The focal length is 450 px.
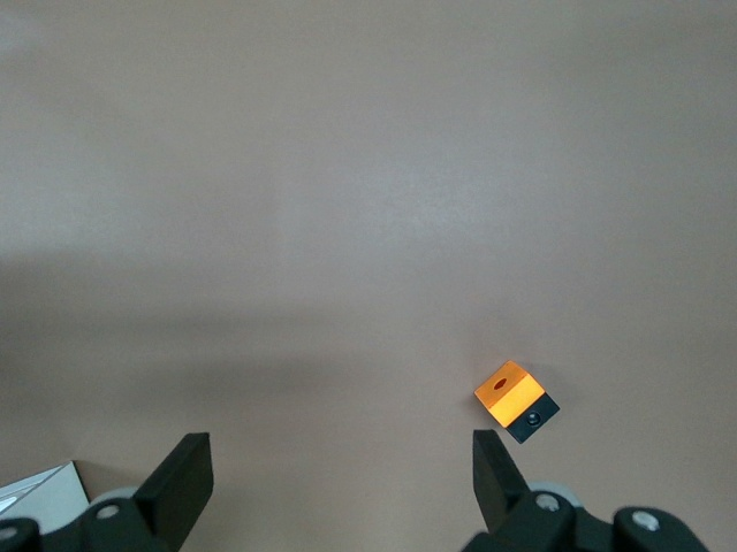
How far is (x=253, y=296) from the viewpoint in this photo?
0.629 m

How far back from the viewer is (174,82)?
601mm

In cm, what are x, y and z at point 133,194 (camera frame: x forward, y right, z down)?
(61.3, -32.9, -11.5)

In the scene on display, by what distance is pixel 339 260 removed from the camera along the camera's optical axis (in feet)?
2.060

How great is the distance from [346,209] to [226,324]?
0.771 ft

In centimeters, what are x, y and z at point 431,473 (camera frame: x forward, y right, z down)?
(65.8, 8.9, 29.0)

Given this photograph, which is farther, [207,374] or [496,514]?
[207,374]

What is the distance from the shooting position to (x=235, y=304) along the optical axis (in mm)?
629

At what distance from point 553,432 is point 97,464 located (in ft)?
2.199

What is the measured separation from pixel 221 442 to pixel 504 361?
1.403 ft

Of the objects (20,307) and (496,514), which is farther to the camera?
(20,307)

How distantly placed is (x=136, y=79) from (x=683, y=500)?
1.002 meters

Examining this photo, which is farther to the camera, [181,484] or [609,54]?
[609,54]

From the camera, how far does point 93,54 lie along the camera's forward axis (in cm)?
59.5

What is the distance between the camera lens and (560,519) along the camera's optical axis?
98 mm

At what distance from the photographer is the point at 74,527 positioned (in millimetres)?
103

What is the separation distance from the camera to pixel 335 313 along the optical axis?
2.079 ft

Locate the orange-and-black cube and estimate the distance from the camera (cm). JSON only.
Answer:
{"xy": [518, 403], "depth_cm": 57.4}
